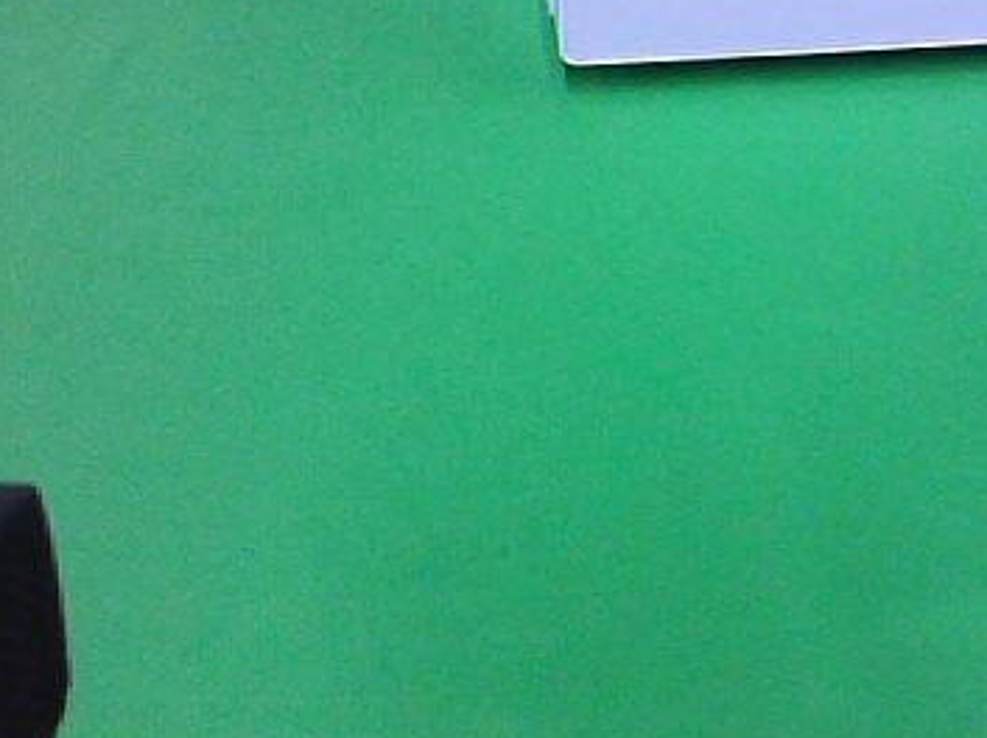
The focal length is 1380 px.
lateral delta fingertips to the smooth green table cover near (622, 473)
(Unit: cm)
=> 0.9 to the right
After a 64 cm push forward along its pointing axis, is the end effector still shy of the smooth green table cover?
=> No
